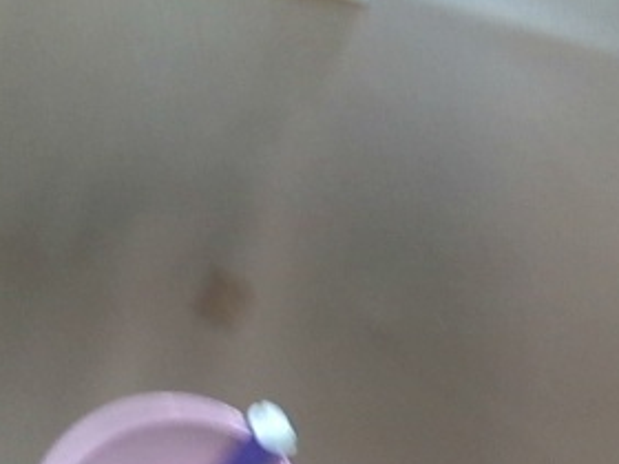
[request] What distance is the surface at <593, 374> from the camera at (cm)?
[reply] 45.6 centimeters
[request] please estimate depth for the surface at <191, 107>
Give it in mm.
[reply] 503 millimeters
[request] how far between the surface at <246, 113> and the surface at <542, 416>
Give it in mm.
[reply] 239 millimeters
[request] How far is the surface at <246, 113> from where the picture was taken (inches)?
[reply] 20.1 inches
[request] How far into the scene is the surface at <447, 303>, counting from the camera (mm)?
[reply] 463 millimeters
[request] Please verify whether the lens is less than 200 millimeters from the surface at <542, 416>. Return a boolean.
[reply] false
